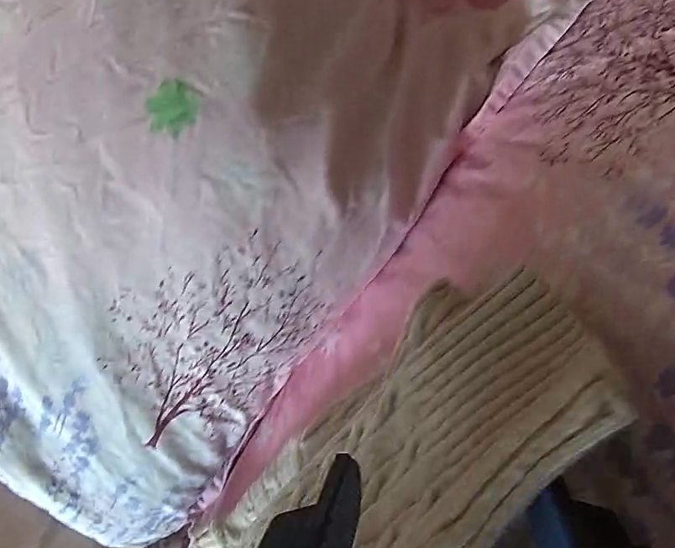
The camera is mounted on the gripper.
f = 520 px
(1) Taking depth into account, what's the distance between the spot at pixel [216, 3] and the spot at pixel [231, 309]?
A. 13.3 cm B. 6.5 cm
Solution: A
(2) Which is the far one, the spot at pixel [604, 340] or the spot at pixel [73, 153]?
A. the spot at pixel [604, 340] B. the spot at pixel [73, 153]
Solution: B
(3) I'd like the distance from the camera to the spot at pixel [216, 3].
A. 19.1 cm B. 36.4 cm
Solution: A
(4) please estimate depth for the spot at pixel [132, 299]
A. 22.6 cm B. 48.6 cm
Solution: A
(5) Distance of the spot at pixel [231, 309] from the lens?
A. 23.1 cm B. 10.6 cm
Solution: A
